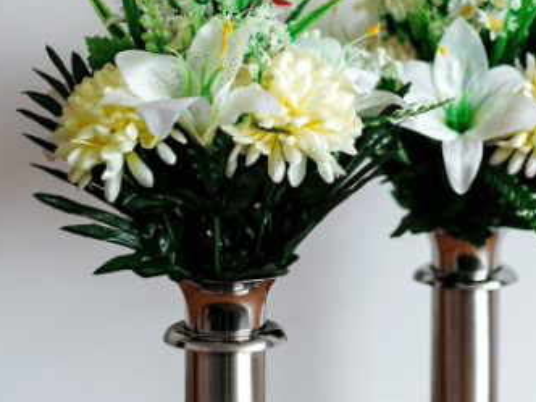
How far does the camera sit from the flower arrangement seen at (x=496, y=73), in millimeters? No need to be exact.
1048
How wide is the white lily seen at (x=467, y=102) from the gripper's point of view, in millimeters? No need to be exact.
124
What depth would a depth sensor at the camera report for the white chrysanthemum seen at (x=299, y=120), in millimeters? No need to be exact.
893
I'd like to know the width of the white chrysanthemum seen at (x=299, y=120). Answer in millimeters. No need to be exact.
80
